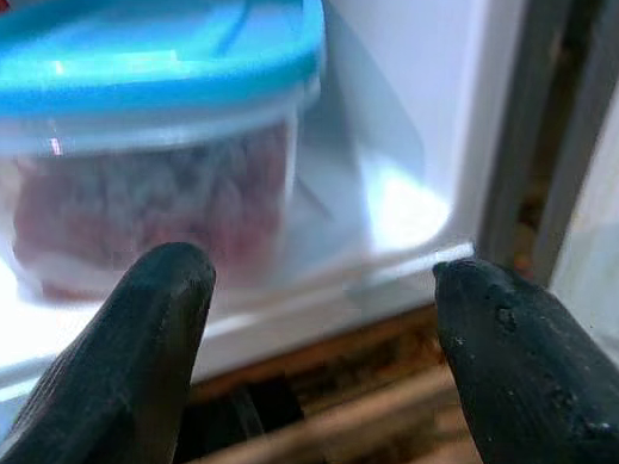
> Check which of the spot at (11,304) and the spot at (457,345) is farther from the camera.
It would be the spot at (11,304).
> Guess how far the spot at (43,97) is from the lens.
The depth is 0.114 meters.
> From this vantage point, how far off is the spot at (522,279)?
It's roughly 0.081 meters from the lens.
> Give the depth of the spot at (113,340) relative to the camera.
Somewhere near 0.063 meters.
> the depth at the spot at (537,397)?
Roughly 0.065 meters.
